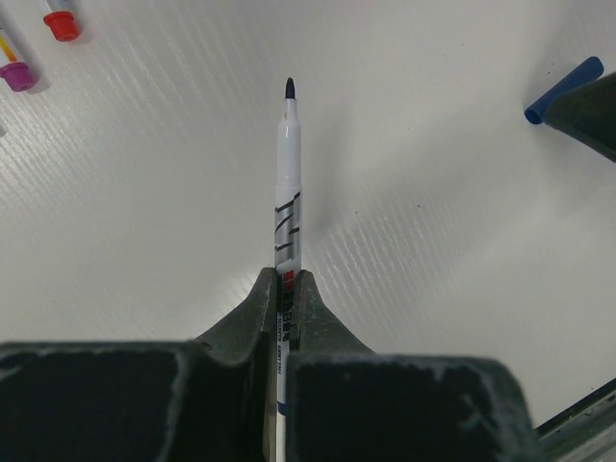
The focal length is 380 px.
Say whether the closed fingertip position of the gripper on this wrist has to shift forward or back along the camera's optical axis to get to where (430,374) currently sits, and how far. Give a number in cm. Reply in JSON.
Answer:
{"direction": "back", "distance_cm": 11.7}

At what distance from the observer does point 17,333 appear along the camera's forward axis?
6.69 inches

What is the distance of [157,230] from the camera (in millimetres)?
173

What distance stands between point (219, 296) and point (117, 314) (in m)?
0.05

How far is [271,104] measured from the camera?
0.17 metres

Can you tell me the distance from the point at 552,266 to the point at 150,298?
22.6cm

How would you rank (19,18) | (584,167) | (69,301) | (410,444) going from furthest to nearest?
(584,167), (69,301), (19,18), (410,444)

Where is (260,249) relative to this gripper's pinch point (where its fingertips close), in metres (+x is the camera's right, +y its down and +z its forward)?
(-0.024, -0.011, 0.035)

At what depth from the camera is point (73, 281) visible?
0.17m

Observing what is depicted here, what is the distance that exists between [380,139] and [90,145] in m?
0.13

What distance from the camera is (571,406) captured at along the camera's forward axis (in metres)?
0.25

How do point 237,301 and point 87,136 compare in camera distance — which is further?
point 237,301

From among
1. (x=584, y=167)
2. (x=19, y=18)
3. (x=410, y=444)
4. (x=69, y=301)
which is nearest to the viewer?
(x=410, y=444)

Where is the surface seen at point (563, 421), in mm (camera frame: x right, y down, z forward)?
(177, 129, 257)

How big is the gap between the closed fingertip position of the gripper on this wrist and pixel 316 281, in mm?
45

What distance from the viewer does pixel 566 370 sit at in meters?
0.24

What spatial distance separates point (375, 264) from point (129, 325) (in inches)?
4.96

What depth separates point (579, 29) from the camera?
19.4 cm

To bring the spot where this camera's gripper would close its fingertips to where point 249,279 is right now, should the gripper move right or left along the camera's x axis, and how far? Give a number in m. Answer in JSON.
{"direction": "left", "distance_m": 0.029}

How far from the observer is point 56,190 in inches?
6.32

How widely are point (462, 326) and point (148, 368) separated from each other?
0.713 ft

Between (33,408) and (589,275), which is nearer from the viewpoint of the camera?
(33,408)

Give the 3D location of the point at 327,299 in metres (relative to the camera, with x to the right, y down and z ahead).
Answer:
(0.011, 0.035, 0.197)

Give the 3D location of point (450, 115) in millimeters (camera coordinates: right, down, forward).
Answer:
(73, -59, 190)

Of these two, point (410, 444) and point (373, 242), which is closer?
point (410, 444)

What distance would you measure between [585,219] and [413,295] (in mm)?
115

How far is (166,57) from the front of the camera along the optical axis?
0.16 m
